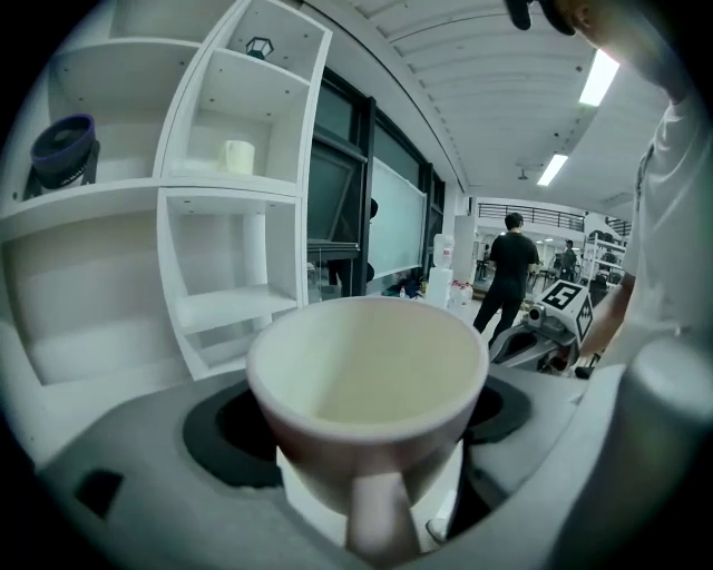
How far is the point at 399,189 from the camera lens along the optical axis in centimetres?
198.1

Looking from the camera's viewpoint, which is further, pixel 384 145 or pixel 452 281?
pixel 452 281

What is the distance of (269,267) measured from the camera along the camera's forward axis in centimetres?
50.9

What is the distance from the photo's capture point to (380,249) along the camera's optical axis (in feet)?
6.233

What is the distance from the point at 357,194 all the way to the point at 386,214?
23.49 inches

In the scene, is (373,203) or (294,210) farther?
(373,203)

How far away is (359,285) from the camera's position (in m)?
1.552

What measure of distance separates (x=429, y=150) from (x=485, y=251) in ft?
13.139

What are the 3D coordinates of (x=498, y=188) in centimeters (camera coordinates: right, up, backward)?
(348.4, 237.7, -323.0)

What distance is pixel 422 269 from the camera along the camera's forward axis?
9.481 ft

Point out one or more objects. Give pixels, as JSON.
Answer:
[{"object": "white cup", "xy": [368, 373]}]

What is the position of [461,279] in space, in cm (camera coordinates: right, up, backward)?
(212.8, 4.6, -325.0)

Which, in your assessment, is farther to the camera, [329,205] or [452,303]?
[452,303]

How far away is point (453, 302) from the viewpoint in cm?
273.3

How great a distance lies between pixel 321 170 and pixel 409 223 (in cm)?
157.1

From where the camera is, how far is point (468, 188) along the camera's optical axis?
3686 mm

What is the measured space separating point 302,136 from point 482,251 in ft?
19.632

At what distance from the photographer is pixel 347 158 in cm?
120.2
